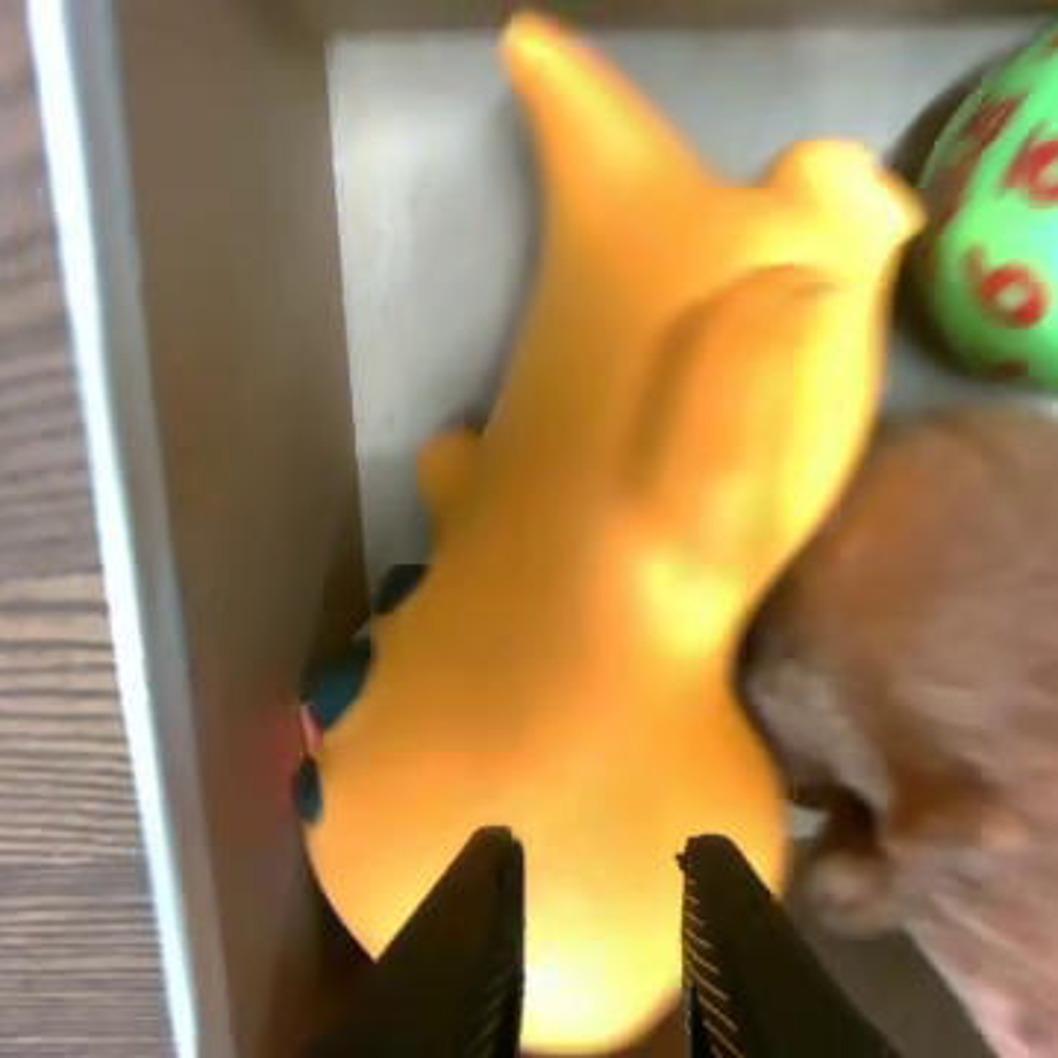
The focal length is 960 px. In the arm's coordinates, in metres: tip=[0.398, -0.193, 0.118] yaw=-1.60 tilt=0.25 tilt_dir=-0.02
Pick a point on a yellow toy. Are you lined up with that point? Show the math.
Yellow toy: at (542, 721)
Going straight down, the gripper lands at: (603, 711)
Gap right in the picture ≈ -0.009 m
Gap up in the picture ≈ -0.002 m
Picture right, in the arm's axes = (cos(yaw), sin(yaw)) = (cos(-1.60), sin(-1.60)) = (-0.029, -1.000)
Picture up, in the arm's axes = (-sin(yaw), cos(yaw)) = (1.000, -0.029)
Move = gap right × picture right + gap up × picture up = -0.009 × (-0.029, -1.000) + (-0.002) × (1.000, -0.029) = (-0.002, 0.009) m
Target = tip + move = (0.398, -0.193) + (-0.002, 0.009) = (0.396, -0.184) m
Length of the move = √((-0.002)² + 0.009²) = 0.009 m
Lined up (within 0.02 m)? 0.009 < 0.02, so yes
